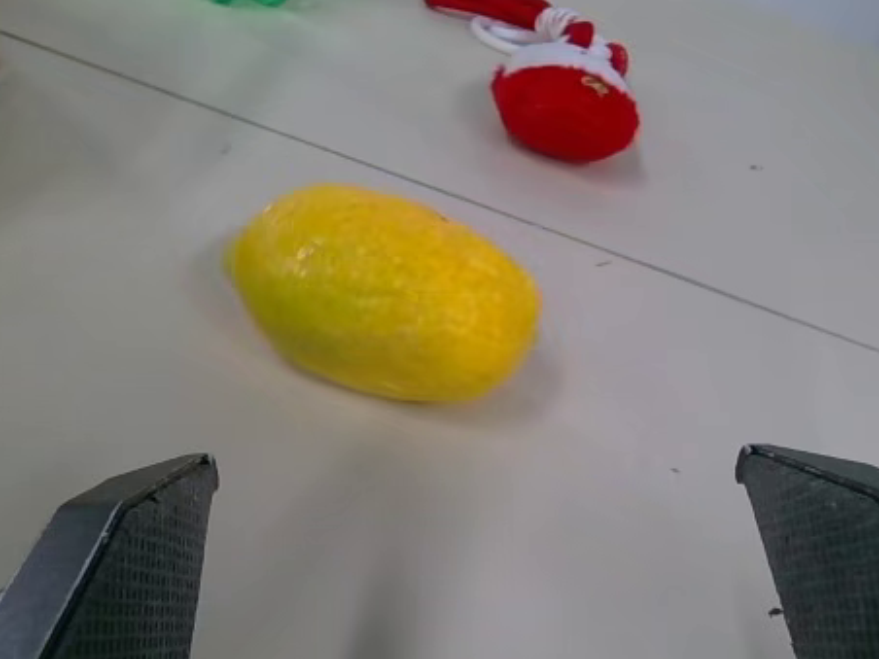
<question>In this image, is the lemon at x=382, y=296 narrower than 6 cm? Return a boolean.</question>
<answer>True</answer>
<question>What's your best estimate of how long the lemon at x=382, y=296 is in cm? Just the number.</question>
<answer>7.5</answer>
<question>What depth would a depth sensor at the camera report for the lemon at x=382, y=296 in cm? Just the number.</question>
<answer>17.7</answer>
